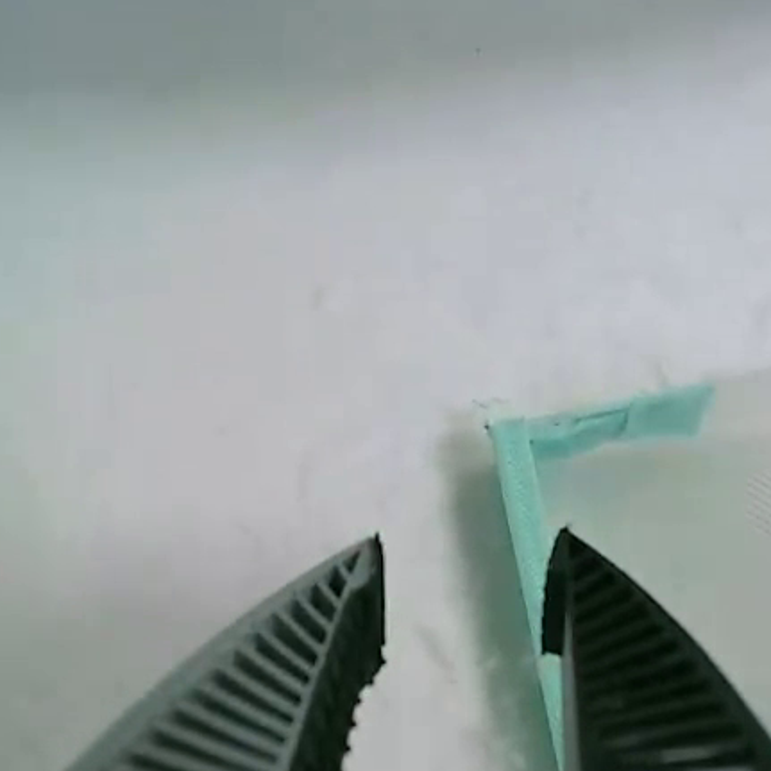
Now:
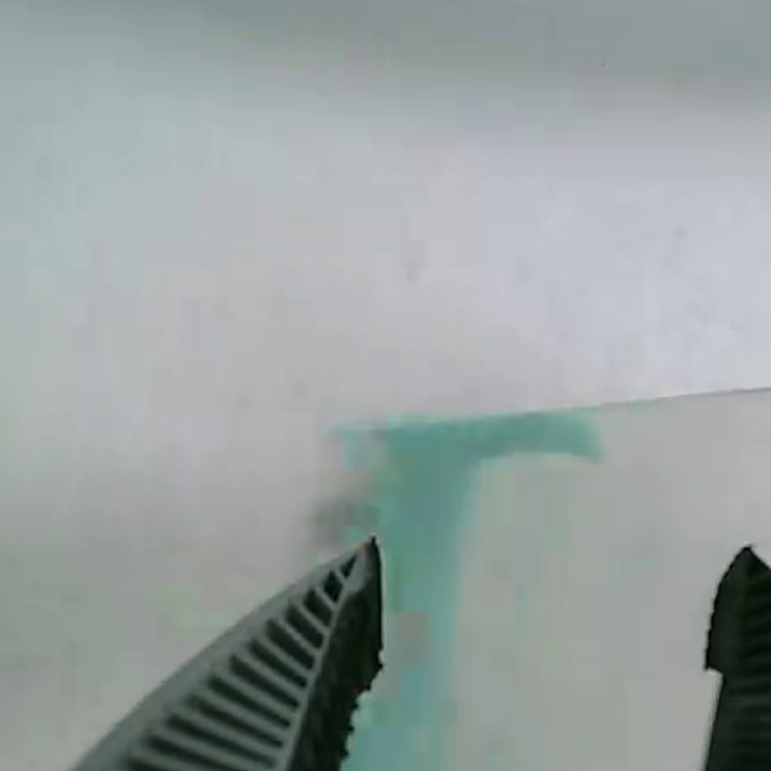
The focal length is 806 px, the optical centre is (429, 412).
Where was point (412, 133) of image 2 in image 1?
[299, 176]
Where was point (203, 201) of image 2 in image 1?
[104, 287]
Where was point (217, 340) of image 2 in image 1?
[139, 422]
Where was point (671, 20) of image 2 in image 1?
[536, 10]
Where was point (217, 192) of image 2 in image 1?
[117, 276]
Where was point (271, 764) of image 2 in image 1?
on the gripper
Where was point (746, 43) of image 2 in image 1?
[614, 15]
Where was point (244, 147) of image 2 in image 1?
[137, 226]
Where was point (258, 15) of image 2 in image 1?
[132, 96]
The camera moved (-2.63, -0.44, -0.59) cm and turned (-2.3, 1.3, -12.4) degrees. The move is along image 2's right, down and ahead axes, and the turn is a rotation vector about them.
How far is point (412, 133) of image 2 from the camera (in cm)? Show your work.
In image 1: (299, 176)
Lens distortion: small
Corrected for the turn = (299, 176) rotated by (2.3, -1.3, 12.4) degrees = (337, 115)
Parallax in x = 337 − 412 = -75 px
Pixels from centre = 337 − 429 = -92 px
Depth = (focal length × move right − pixels from centre × move ahead) / parallax = (806 × (-2.63) − (-92) × (-0.59)) / (-75) = (-2119.78 − 54.28) / (-75) = -2174.06 / (-75) = 29.0 cm
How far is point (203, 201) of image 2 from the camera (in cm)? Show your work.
In image 1: (104, 287)
Lens distortion: small
Corrected for the turn = (104, 287) rotated by (2.3, -1.3, 12.4) degrees = (118, 182)
Parallax in x = 118 − 203 = -85 px
Pixels from centre = 118 − 429 = -311 px
Depth = (focal length × move right − pixels from centre × move ahead) / parallax = (806 × (-2.63) − (-311) × (-0.59)) / (-85) = (-2119.78 − 183.49) / (-85) = -2303.27 / (-85) = 27.1 cm
